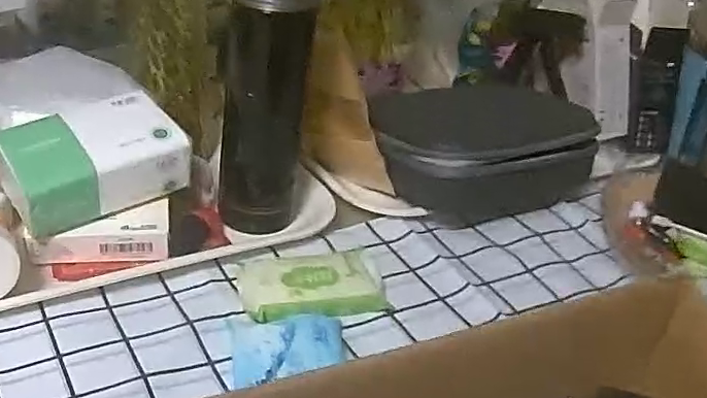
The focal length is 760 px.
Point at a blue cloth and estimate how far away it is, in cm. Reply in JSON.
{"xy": [283, 345], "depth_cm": 50.4}
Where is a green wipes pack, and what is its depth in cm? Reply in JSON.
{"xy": [310, 285], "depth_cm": 55.0}
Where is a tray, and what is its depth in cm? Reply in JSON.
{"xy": [37, 294], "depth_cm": 52.1}
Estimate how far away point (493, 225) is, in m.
0.667
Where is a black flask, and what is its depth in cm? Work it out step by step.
Pixel: (267, 83)
Opposite edges: (222, 75), (306, 86)
Apparent span = √((306 - 222)² + (86 - 75)²) = 85 px
True span ≈ 6.4 cm
Distance = focal length × true span / apparent span = 760 × 6.4 / 85 = 57.2 cm
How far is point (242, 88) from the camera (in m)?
0.560
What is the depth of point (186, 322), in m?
0.536
